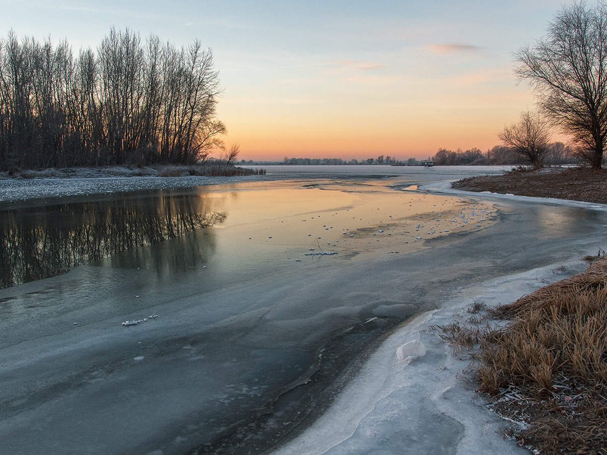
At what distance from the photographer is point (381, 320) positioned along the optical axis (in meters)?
4.96

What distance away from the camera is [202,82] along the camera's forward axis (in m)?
54.8

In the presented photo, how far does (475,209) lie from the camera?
16.0m

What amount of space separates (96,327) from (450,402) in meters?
3.88

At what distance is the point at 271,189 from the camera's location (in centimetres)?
2785

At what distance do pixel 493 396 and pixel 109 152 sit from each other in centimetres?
4973

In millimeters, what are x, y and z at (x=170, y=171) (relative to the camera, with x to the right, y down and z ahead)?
(-13750, -5787, 42922)

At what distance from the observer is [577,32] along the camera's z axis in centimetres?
2609

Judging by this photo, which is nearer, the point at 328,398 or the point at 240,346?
the point at 328,398

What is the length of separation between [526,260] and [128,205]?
15.4m

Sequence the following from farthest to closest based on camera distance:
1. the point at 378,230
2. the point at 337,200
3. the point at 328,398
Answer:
1. the point at 337,200
2. the point at 378,230
3. the point at 328,398

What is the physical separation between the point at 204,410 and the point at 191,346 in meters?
1.22

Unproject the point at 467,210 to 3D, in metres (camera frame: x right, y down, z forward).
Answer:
(6.24, -0.67, 15.81)

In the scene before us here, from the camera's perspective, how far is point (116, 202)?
18416 millimetres

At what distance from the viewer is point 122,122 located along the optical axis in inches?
1893

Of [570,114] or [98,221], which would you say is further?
[570,114]

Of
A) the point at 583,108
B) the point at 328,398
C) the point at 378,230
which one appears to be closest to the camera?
the point at 328,398

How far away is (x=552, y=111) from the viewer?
90.9ft

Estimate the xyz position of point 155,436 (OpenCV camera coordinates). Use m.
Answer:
(-1.02, 1.44, 2.86)

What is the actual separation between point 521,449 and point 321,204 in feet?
50.2

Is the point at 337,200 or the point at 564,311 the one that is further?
the point at 337,200

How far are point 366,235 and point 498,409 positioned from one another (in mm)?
7478

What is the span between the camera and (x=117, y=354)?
4131 mm
